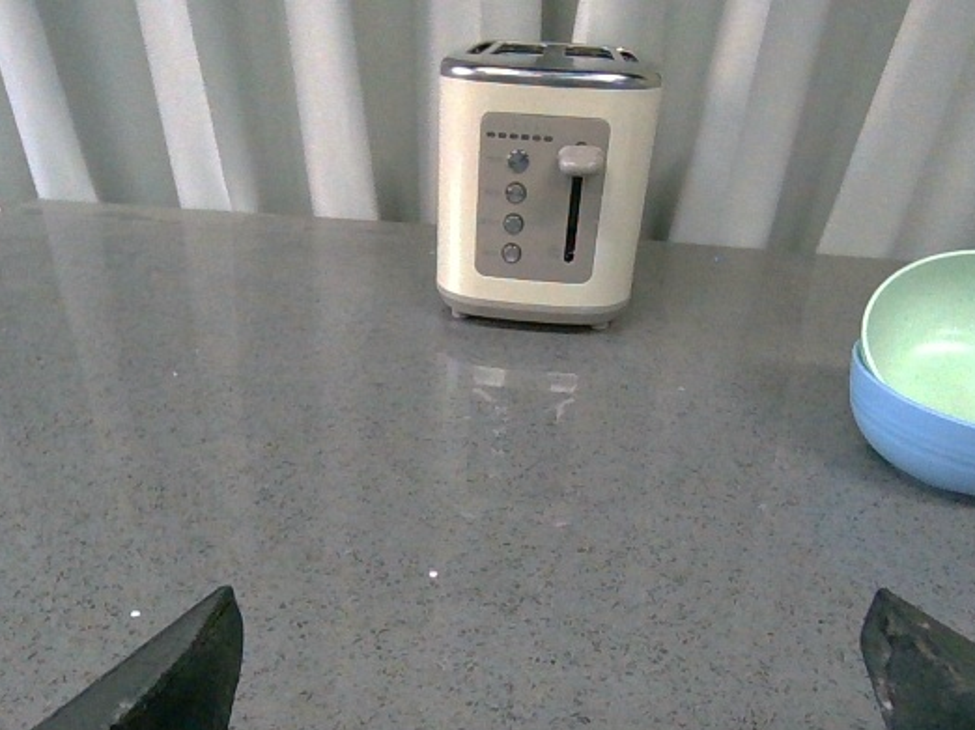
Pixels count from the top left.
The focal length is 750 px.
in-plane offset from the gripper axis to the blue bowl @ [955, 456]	right by 9.2 inches, down by 4.5 inches
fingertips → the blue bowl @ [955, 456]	14.0 inches
